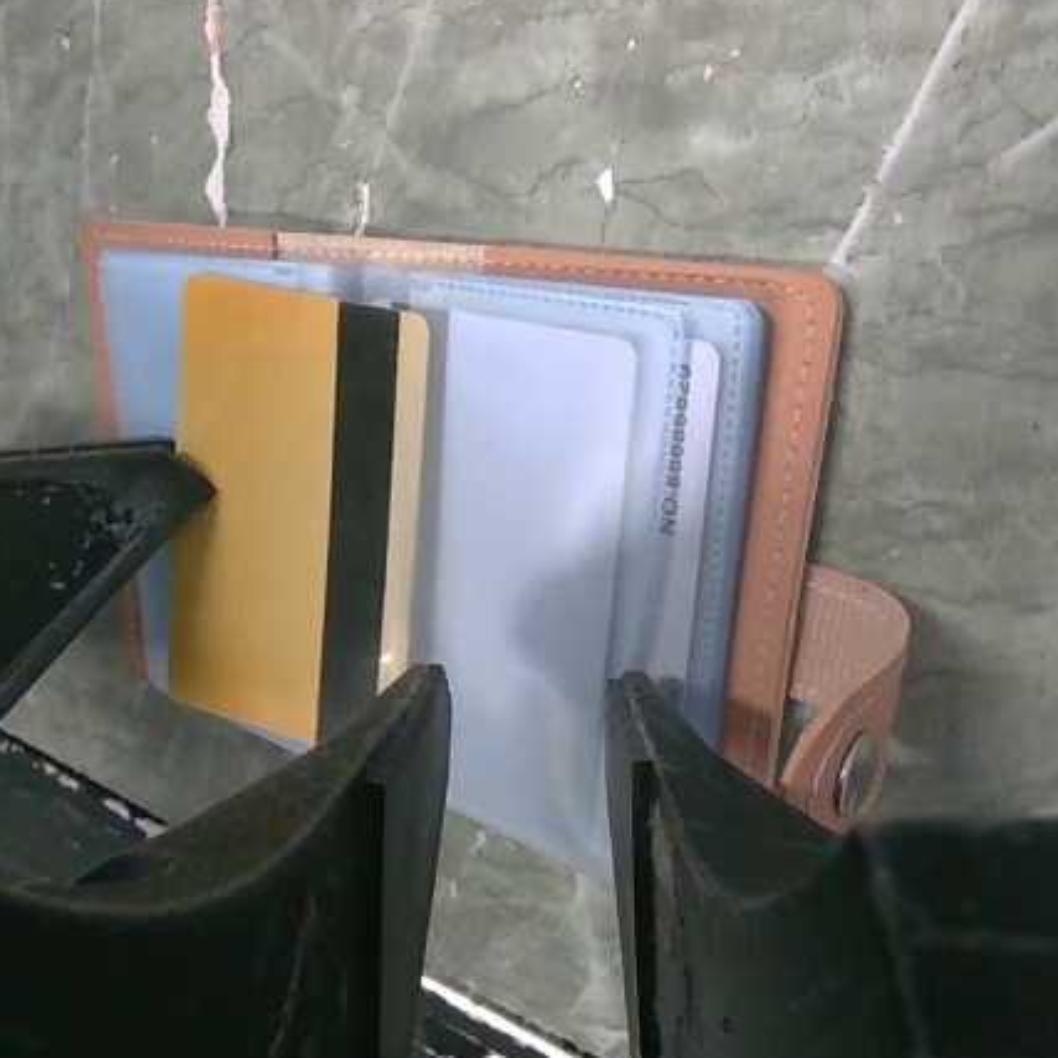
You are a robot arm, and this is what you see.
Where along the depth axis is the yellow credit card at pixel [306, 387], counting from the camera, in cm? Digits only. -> 17.1
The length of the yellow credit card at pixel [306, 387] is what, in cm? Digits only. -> 8.6
